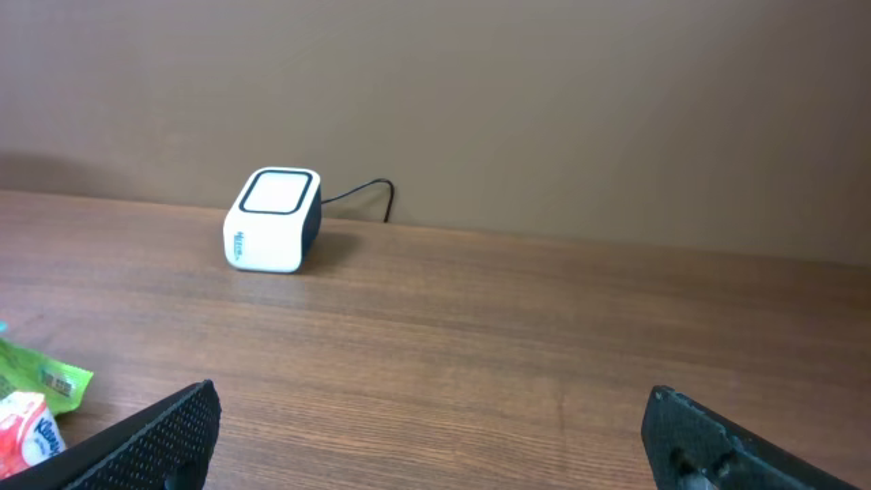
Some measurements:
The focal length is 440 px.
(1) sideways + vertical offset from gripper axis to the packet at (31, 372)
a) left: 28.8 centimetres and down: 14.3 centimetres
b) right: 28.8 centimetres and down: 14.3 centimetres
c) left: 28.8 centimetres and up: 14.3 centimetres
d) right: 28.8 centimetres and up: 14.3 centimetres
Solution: a) left: 28.8 centimetres and down: 14.3 centimetres
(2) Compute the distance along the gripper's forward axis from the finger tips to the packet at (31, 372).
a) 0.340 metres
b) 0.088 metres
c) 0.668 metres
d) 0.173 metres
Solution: d) 0.173 metres
